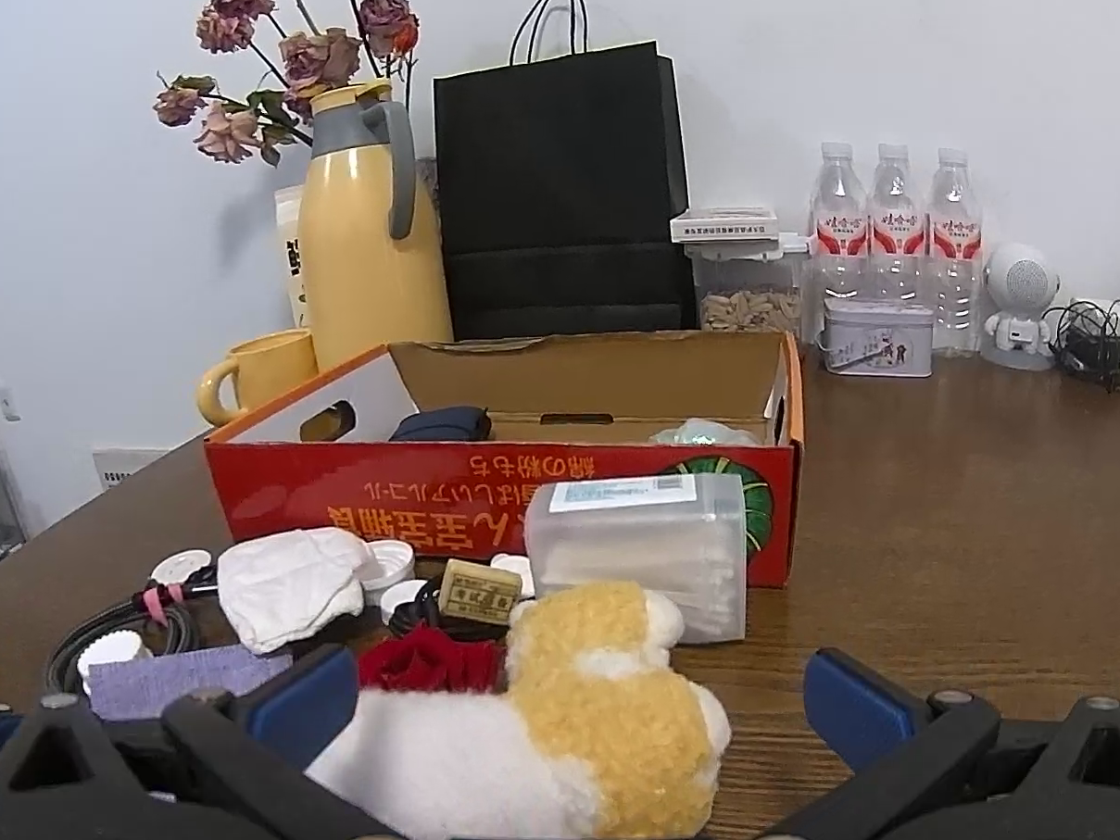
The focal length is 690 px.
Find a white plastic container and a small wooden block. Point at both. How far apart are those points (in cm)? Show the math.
White plastic container: at (672, 533), depth ≈ 25.4 cm
Small wooden block: at (476, 592), depth ≈ 27.8 cm
Gap in the image plane ≈ 8.1 cm
Depth gap = 27.8 - 25.4 = 2.4 cm
Total distance = sqrt(gap in the image plane^2 + depth gap^2) = sqrt(8.1^2 + 2.4^2) = 8.4 cm
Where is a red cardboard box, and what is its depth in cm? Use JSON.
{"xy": [573, 408], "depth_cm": 53.5}
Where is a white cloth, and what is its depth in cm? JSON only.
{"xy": [281, 588], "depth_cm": 29.8}
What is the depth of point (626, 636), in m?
0.200
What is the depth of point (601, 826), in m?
0.151
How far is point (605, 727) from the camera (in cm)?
16.1
